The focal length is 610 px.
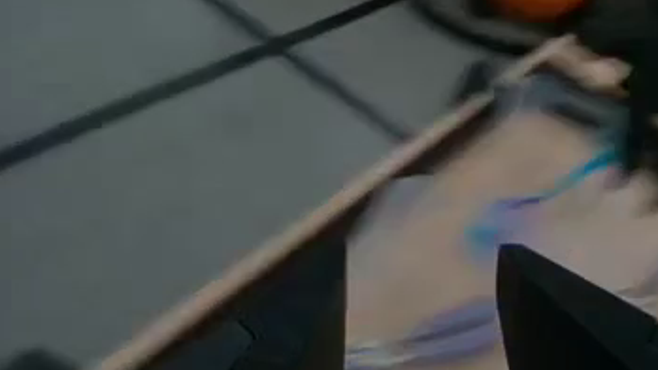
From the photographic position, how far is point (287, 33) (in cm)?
225.4

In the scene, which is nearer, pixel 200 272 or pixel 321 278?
pixel 321 278

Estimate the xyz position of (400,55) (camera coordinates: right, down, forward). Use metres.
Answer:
(0.274, -0.490, 2.293)

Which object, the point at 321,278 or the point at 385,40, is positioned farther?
the point at 385,40

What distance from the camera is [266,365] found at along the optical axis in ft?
0.211

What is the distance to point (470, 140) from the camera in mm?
625

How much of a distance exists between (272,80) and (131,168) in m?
0.592

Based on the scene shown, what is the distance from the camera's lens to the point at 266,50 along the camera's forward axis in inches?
84.88

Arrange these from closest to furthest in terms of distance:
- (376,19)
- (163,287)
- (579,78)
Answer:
(579,78) → (163,287) → (376,19)

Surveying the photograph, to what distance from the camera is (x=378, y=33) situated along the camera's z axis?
7.813 ft

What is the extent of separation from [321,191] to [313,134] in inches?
9.41

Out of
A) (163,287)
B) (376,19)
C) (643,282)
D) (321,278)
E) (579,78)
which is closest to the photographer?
(321,278)

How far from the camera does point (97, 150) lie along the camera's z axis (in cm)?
167.6

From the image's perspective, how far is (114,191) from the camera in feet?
5.216

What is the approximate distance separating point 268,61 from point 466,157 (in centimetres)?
159.4

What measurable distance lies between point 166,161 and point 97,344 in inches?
22.03

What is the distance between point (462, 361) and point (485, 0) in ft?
8.134

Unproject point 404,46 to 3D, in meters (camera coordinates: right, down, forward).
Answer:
(0.296, -0.540, 2.353)

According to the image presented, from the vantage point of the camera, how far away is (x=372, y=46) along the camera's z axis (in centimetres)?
230.6

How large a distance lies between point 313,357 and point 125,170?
166.1 cm

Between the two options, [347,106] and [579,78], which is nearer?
[579,78]

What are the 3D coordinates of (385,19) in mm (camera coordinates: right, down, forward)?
(233, -672, 2460)

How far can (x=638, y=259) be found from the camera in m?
0.553
